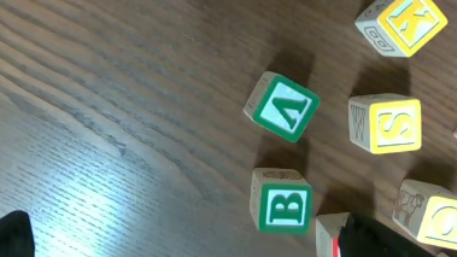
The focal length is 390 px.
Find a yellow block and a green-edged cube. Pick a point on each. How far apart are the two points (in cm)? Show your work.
Yellow block: at (412, 18), depth ~ 21.7 cm
Green-edged cube: at (281, 106), depth ~ 22.3 cm
Difference in the image plane ~ 8.8 cm
Depth difference = 22.3 - 21.7 = 0.6 cm
Straight-line distance = sqrt(difference in the image plane**2 + depth difference**2) = sqrt(8.8**2 + 0.6**2) = 8.8 cm
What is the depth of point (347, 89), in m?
0.252
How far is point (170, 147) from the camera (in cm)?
25.7
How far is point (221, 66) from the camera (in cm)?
25.0
